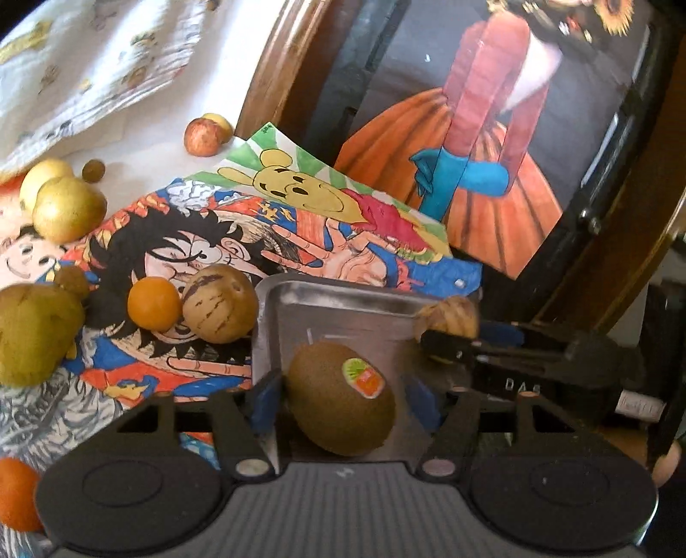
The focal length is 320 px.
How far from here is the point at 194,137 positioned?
382mm

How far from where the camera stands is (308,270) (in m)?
0.29

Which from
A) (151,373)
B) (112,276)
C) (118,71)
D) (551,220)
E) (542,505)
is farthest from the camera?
(551,220)

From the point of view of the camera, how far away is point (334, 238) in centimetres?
32.0

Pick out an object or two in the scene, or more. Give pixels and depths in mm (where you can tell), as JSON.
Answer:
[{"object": "metal tray", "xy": [335, 296], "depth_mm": 259}, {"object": "brown kiwi", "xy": [341, 397], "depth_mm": 125}, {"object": "brown striped fruit", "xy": [221, 303], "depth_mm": 165}, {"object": "red apple", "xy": [202, 137], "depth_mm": 385}, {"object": "framed painting", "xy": [472, 172], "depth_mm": 679}, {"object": "green pear", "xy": [37, 333]}]

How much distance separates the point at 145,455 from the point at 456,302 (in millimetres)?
216

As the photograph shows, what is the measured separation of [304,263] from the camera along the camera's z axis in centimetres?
29.0

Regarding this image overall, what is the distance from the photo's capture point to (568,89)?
504mm

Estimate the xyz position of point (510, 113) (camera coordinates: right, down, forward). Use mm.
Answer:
(387, -431, 580)

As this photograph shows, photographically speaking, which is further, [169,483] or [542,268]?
[542,268]

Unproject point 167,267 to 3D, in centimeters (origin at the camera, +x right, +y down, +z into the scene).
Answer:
(-13.4, -2.3, 21.4)

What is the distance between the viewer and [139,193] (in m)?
0.28

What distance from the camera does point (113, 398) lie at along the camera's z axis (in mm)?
125

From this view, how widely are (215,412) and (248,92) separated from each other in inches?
21.66

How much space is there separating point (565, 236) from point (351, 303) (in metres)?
0.78

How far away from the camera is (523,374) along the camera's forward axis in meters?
0.14

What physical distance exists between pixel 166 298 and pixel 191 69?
42.0 centimetres

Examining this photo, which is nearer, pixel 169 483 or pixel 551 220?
pixel 169 483
